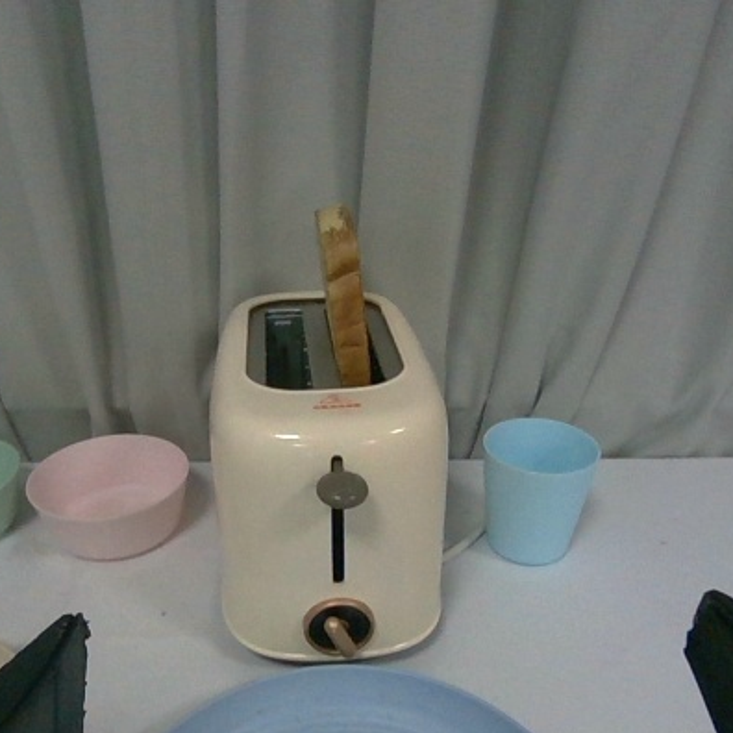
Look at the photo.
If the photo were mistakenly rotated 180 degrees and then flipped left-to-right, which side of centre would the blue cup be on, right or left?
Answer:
Right
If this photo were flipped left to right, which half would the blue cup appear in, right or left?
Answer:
Left
